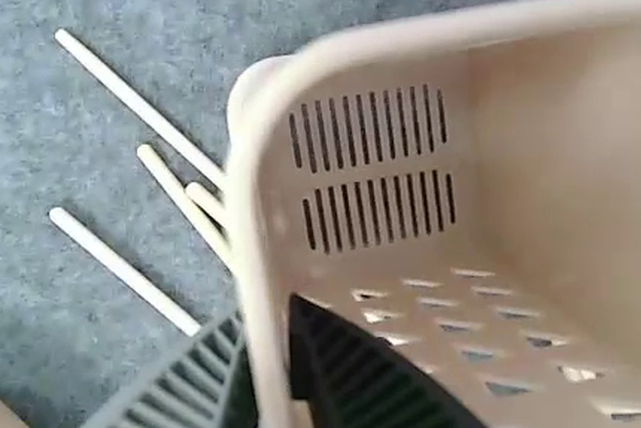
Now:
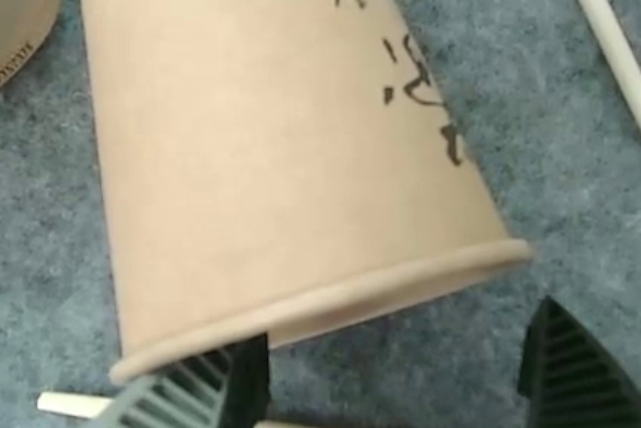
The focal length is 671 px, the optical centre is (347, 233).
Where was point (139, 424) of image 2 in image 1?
on the gripper
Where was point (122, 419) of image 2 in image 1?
on the gripper
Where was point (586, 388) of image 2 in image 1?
on the gripper
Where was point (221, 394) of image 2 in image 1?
on the gripper
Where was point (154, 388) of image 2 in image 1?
on the gripper
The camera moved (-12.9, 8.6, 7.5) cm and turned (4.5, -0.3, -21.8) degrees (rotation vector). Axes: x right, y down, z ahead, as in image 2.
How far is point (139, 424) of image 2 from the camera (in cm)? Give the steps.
In image 1: it moves with the camera, so can't triangulate
Depth by eye: about 9.2 cm
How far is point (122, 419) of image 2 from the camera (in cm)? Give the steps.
In image 1: it moves with the camera, so can't triangulate
Depth by eye: about 9.3 cm
